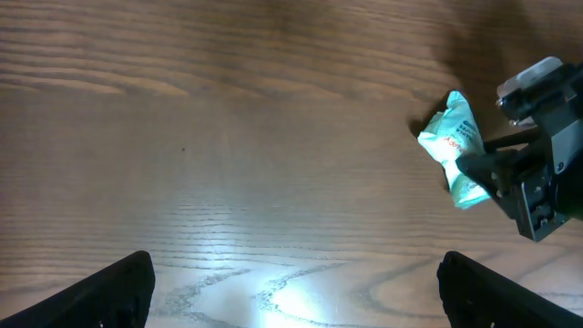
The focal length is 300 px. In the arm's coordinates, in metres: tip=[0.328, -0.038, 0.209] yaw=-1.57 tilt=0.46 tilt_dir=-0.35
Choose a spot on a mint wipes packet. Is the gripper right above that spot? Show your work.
Mint wipes packet: pixel (450, 138)
Going straight down, the gripper lands at: (257, 191)
Gap right in the picture ≈ 0.202 m
Gap up in the picture ≈ 0.059 m
Picture right, in the arm's axes = (cos(yaw), sin(yaw)) = (cos(-1.57), sin(-1.57)) = (0.001, -1.000)
Picture up, in the arm's axes = (-sin(yaw), cos(yaw)) = (1.000, 0.001)
Move = gap right × picture right + gap up × picture up = 0.202 × (0.001, -1.000) + 0.059 × (1.000, 0.001) = (0.059, -0.202) m
Goal = tip + move = (0.328, -0.038) + (0.059, -0.202) = (0.387, -0.240) m
Length of the move = √(0.059² + (-0.202)²) = 0.210 m
Lined up (within 0.02 m)? 0.210 ≥ 0.02, so no
